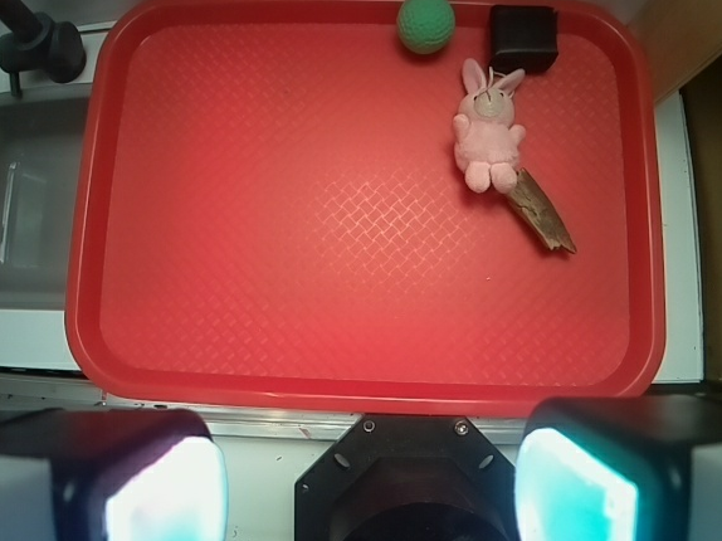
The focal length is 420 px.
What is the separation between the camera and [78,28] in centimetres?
32.6

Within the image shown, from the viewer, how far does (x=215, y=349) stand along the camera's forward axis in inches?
11.21

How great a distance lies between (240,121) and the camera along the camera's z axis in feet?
1.01

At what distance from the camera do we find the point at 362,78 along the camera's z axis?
31.1cm

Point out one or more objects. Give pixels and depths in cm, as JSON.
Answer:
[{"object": "brown wood scrap", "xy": [542, 211], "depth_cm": 27.4}, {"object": "small black block", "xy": [525, 37], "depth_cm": 28.9}, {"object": "red tray", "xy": [263, 257], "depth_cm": 29.3}, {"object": "green ball", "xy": [425, 22], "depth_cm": 28.4}, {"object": "pink plush bunny", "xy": [488, 127], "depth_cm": 26.9}]

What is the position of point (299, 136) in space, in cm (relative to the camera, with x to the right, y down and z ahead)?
(-4.5, -9.8, 30.5)

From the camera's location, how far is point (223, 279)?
0.956ft

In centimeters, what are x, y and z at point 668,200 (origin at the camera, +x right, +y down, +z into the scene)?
(22.8, -5.2, 29.8)

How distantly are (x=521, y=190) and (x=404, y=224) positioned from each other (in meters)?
0.08

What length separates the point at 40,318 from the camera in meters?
0.29

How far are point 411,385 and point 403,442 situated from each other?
37 mm

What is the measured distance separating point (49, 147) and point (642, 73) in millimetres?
452

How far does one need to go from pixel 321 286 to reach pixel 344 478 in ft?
0.42

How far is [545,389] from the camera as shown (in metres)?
0.27

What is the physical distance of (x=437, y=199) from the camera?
296 mm
